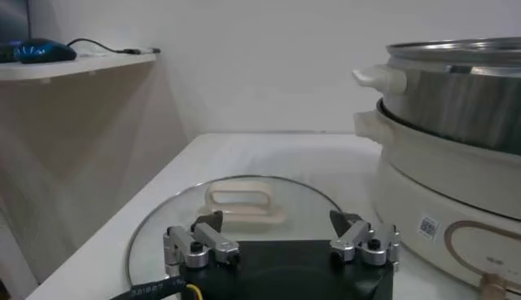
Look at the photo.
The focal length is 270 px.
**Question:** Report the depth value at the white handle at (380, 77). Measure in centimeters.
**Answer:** 28 centimeters

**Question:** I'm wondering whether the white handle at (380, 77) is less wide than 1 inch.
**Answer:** No

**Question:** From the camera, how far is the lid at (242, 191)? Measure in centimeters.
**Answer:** 32 centimeters

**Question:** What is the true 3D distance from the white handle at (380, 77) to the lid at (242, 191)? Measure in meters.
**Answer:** 0.20 meters

